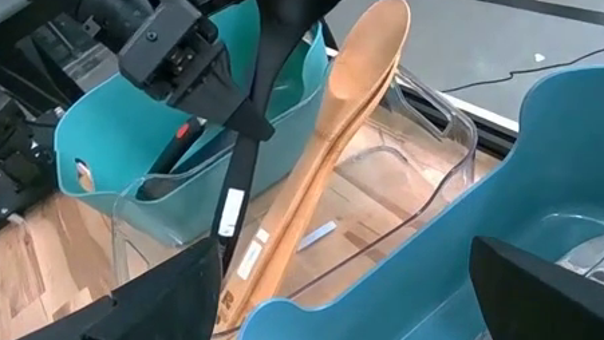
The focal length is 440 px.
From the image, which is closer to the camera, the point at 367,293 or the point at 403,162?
the point at 367,293

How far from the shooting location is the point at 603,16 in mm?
1632

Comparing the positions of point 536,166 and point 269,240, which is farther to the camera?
point 269,240

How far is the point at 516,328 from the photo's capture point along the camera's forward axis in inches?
3.35

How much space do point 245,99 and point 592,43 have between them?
67.36 inches

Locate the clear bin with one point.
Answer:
(413, 138)

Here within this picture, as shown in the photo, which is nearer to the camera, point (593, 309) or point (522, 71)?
point (593, 309)

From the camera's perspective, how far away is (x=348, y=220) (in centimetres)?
39.0

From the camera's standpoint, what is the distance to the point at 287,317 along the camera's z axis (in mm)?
239

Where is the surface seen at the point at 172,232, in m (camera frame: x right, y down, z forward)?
(-0.124, 0.060, 0.419)

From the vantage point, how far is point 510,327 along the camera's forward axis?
8.7 centimetres

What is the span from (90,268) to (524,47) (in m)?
1.736

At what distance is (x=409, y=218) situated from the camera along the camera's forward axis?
0.368 m

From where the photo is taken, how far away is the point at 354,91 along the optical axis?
13.06 inches

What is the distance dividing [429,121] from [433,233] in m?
0.177

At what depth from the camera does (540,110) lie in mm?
265

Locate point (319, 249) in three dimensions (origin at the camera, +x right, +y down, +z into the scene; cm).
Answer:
(1.6, 7.0, 38.2)

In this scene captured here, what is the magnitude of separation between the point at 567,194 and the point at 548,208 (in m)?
0.016
